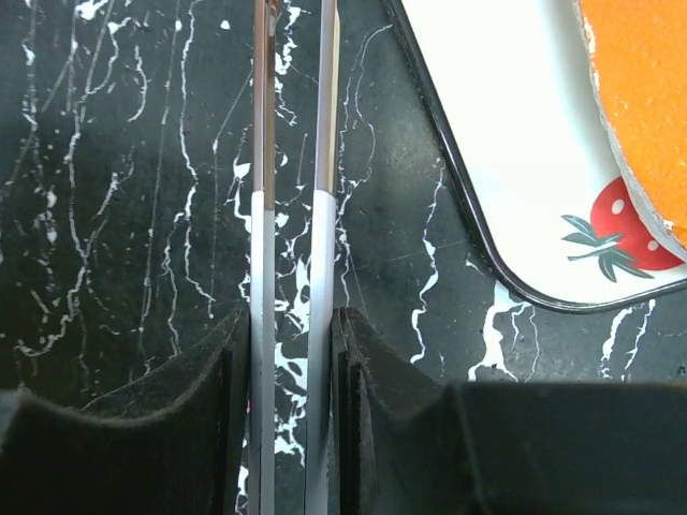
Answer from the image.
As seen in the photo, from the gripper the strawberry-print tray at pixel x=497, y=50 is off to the right.
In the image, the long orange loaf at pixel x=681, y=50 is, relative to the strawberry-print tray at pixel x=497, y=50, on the right.
